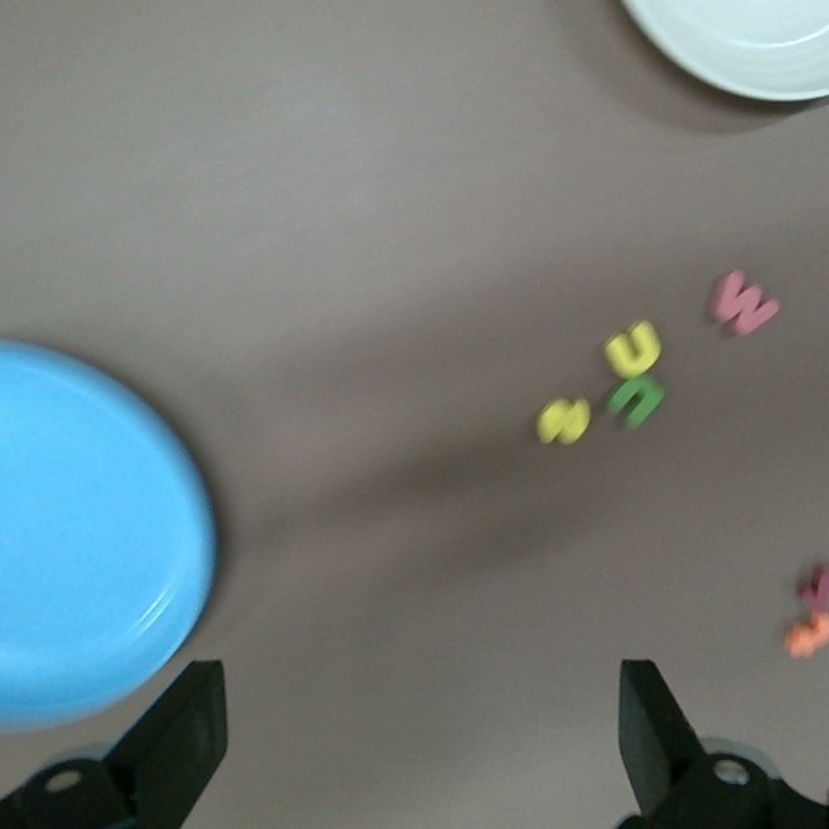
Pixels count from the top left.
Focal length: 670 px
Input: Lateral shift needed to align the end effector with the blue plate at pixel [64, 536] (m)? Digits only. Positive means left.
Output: 0.201
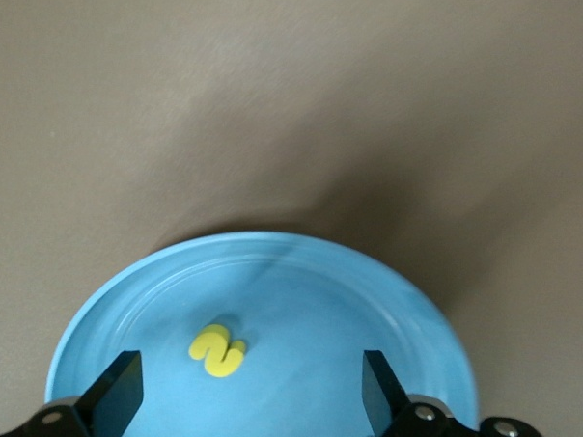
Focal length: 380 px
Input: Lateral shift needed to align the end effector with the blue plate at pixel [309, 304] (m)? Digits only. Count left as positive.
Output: -0.026
